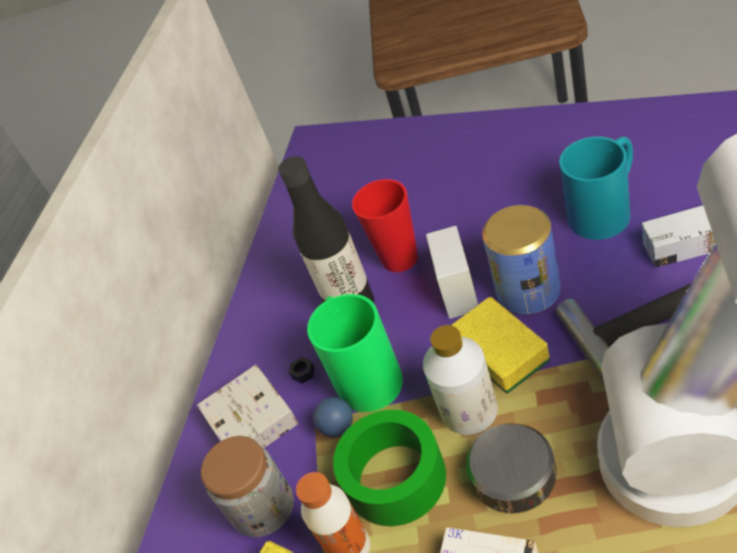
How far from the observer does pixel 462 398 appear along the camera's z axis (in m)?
0.90

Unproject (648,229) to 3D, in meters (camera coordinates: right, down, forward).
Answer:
(0.316, -0.054, 1.020)

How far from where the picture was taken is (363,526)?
88.7 centimetres

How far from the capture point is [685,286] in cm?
96.9

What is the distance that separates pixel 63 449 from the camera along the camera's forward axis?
0.94m

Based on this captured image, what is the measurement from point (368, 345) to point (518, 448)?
0.18 meters

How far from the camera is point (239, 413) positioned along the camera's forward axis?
1.01 metres

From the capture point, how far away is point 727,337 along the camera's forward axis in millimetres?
668

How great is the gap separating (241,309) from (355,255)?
19.8 centimetres

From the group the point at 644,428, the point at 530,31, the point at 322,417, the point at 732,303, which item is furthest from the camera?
the point at 530,31

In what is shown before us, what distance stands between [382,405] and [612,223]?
345 mm

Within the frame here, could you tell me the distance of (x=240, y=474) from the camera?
0.87 meters

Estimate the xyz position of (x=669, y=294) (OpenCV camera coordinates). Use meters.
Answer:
(0.323, 0.019, 0.967)

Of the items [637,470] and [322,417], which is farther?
[322,417]

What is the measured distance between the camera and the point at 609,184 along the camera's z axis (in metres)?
1.01

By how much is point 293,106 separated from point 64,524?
188.9cm

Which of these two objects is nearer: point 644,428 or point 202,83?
point 644,428
